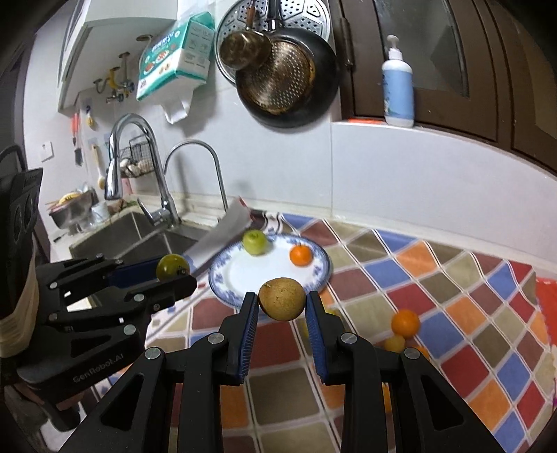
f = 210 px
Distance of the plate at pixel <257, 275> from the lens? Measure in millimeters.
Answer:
380mm, roughly.
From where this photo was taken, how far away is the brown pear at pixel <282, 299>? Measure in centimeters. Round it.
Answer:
Maybe 11cm.
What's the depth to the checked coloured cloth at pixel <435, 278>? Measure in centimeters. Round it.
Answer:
32cm, roughly.
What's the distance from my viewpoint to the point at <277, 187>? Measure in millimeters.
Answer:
I'd estimate 501mm.
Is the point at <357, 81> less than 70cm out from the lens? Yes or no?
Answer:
Yes.
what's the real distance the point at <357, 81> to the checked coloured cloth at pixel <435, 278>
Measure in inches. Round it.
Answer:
About 17in apart.
